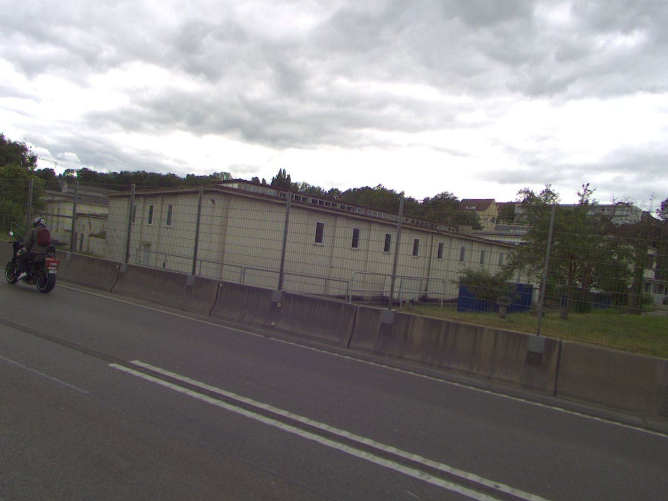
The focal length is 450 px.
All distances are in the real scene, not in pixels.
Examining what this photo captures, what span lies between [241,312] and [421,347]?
13.3 ft

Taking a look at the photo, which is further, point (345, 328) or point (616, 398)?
point (345, 328)

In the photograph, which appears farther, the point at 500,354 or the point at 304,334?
the point at 304,334

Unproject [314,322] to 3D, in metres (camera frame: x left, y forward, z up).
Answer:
(0.42, 9.30, -1.43)

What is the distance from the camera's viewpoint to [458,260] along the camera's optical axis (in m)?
44.1

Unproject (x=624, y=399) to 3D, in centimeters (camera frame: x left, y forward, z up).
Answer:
(-424, 696, -211)

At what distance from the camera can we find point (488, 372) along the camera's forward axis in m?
7.74

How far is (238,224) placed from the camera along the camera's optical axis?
2716 centimetres

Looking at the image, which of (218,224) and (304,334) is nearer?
(304,334)

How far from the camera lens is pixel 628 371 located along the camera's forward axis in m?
7.08

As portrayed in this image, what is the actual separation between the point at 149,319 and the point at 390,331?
15.5 feet

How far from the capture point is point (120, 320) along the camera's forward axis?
8247 mm

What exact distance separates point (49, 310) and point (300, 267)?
2275 centimetres

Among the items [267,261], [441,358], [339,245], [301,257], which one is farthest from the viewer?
[339,245]

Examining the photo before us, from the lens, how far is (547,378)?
7.43 meters

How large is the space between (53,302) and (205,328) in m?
3.40

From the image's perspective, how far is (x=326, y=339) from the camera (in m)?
8.99

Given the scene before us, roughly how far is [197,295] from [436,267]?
33422 mm

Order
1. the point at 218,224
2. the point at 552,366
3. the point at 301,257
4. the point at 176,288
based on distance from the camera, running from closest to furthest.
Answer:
1. the point at 552,366
2. the point at 176,288
3. the point at 218,224
4. the point at 301,257

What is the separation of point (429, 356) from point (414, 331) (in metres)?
0.52

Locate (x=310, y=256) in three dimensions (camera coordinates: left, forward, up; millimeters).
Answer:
(1668, 31444, -364)

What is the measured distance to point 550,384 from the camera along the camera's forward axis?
290 inches

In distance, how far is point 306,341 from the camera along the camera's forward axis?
8926 millimetres
